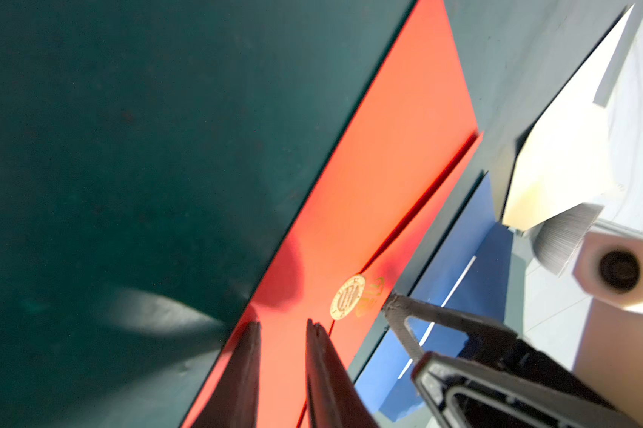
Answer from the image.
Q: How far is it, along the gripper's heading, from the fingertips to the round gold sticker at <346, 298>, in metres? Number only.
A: 0.030
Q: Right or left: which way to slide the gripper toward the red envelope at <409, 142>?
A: right
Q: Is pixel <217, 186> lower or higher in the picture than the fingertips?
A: higher
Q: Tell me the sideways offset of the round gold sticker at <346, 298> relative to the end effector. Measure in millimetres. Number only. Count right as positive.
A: 31
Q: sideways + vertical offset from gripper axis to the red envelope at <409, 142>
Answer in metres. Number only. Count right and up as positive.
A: [0.054, 0.056]
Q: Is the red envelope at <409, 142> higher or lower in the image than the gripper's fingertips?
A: higher
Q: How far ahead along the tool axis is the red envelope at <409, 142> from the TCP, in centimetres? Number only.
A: 4.7
